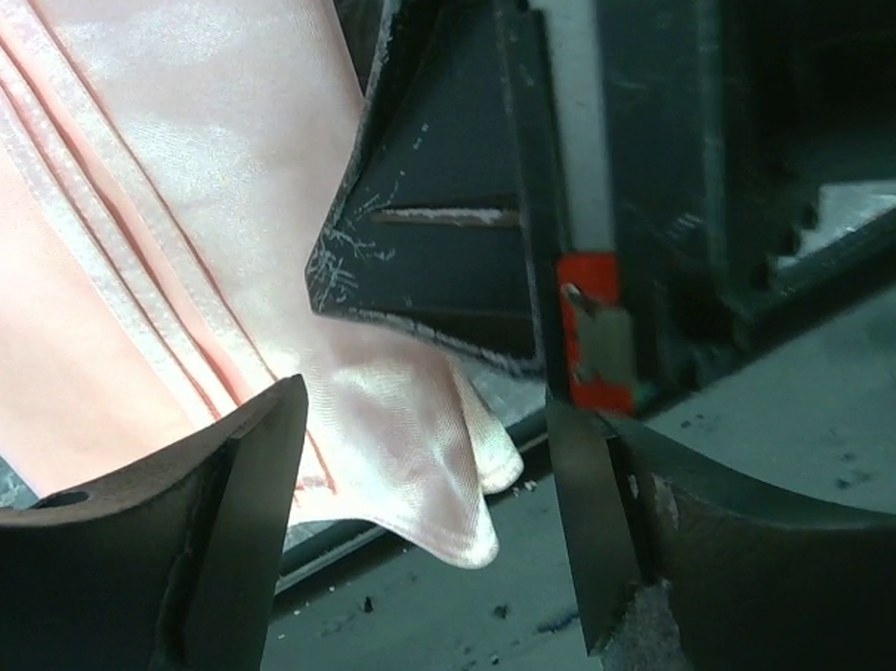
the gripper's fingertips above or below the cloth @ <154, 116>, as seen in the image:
below
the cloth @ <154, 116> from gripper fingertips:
0.102 m
